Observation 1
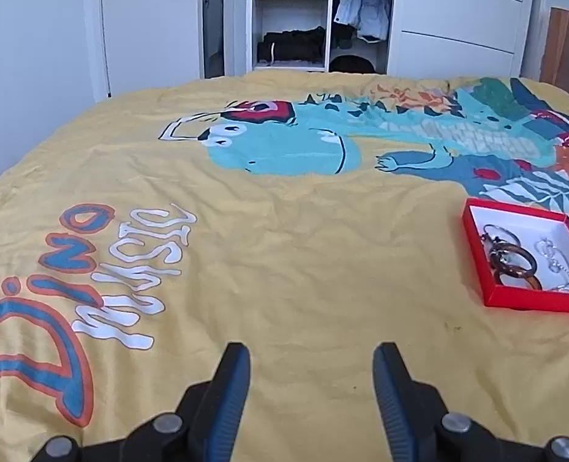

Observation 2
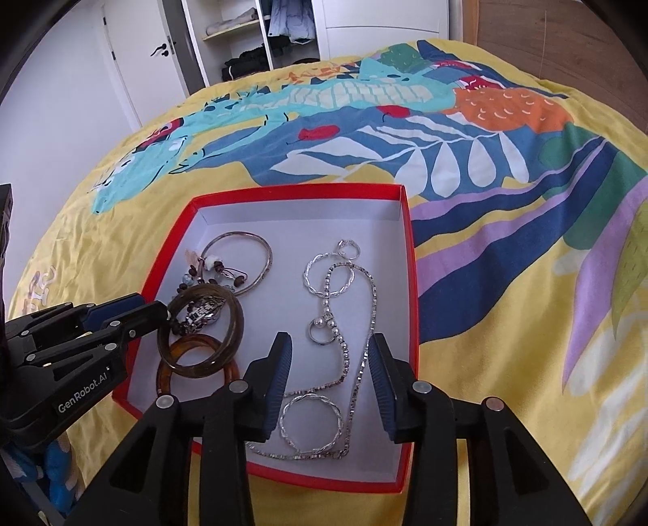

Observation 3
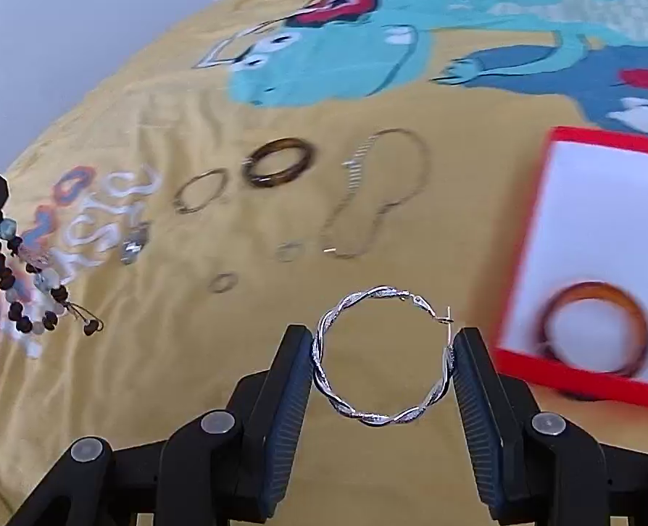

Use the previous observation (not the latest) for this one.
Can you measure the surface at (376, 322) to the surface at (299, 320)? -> 5.4 cm
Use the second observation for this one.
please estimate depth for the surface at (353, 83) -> 47.6 cm
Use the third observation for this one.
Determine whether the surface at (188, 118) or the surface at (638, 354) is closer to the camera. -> The surface at (638, 354)
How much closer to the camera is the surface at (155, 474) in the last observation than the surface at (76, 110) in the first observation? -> 198.8 cm
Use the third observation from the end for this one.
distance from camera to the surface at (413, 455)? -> 6.7 cm
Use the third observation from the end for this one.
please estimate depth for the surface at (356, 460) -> 26.4 cm
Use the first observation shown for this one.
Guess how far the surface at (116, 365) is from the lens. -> 33.5 cm
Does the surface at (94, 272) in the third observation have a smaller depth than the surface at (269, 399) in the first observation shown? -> Nope
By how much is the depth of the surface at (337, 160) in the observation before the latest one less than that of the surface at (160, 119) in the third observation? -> 36.2 cm
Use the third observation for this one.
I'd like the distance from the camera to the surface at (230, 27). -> 90.4 cm
